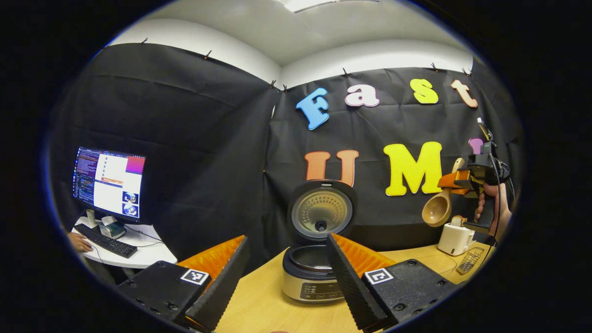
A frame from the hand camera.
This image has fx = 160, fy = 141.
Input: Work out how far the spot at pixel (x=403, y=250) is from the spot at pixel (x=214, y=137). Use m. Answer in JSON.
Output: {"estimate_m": 1.228}
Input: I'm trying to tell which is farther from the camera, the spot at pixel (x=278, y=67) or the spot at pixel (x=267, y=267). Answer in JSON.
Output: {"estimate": "spot at pixel (x=278, y=67)"}
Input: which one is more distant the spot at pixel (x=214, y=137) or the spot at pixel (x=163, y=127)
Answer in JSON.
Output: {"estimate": "spot at pixel (x=214, y=137)"}
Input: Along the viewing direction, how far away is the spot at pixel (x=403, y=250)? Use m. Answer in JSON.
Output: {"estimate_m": 0.539}
